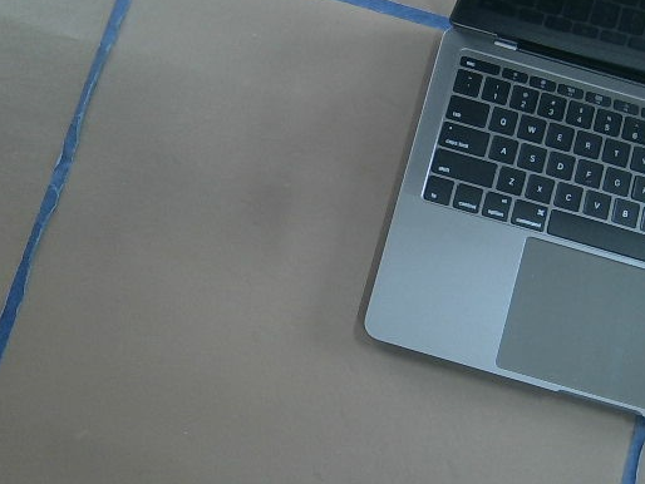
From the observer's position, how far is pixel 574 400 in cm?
36.0

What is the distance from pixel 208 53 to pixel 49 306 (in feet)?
0.631

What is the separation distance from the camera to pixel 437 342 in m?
0.361

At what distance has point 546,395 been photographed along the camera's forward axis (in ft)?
1.183

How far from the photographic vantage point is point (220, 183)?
0.380m

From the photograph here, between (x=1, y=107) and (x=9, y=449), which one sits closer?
(x=9, y=449)

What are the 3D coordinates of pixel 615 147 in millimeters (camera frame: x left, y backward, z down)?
(-192, -377, -62)

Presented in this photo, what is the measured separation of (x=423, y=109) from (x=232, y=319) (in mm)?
183

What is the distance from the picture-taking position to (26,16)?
0.396 m

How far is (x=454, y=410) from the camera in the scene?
359 mm

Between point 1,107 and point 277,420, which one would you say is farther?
point 1,107

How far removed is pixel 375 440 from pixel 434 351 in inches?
2.58

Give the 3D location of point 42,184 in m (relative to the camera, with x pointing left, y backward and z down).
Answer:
(0.179, -0.380, -0.036)

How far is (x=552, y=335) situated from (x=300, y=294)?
16.1 cm

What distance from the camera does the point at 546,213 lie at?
1.219ft

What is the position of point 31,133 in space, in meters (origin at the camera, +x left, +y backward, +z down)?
(0.188, -0.384, -0.070)

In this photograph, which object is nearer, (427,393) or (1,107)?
(427,393)

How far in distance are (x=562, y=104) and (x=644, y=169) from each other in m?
0.068

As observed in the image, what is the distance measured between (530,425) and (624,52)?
0.252m

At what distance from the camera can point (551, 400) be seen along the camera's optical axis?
36.0 centimetres

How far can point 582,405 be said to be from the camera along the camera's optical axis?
36.0 centimetres
